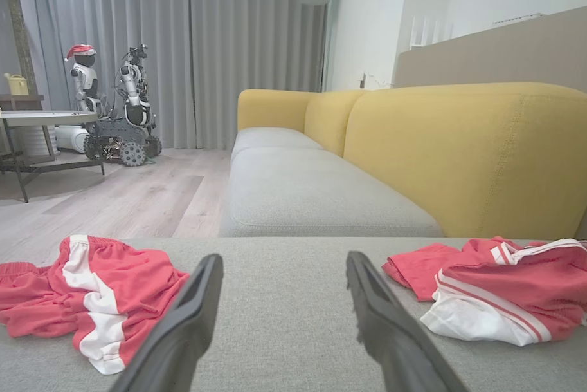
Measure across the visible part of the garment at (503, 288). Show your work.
Real size ≈ 11.0 cm
Endpoints: (502, 340), (504, 239)
Size in pixels = √((504 − 502)² + (340 − 239)²) = 101 px
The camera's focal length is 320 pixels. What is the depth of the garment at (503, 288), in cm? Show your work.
Depth = focal length × real size ÷ size in pixels = 320 × 11.0 ÷ 101 = 34.9 cm
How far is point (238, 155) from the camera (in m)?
1.56
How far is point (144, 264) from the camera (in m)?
0.37
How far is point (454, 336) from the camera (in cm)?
32.1
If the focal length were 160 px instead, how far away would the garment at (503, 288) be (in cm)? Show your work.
Depth = focal length × real size ÷ size in pixels = 160 × 11.0 ÷ 101 = 17.4 cm
